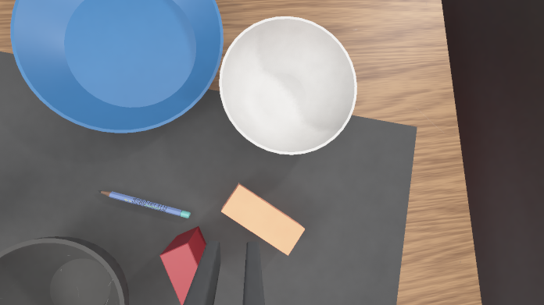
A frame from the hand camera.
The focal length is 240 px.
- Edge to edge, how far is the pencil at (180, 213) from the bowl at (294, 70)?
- Roughly 4.8 in
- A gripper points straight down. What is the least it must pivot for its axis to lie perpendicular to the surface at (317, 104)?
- Roughly 32 degrees
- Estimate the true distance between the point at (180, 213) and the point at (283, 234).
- Roughly 5.2 in
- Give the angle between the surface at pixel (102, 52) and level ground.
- Roughly 0 degrees
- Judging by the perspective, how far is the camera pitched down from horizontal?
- Roughly 81 degrees
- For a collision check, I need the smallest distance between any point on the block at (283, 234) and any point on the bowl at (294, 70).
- Roughly 2.0 in
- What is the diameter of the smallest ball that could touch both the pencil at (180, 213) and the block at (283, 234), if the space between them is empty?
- Roughly 1.6 in
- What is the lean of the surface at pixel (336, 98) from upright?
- Roughly 37 degrees
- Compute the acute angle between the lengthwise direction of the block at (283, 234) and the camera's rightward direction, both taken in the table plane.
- Roughly 34 degrees
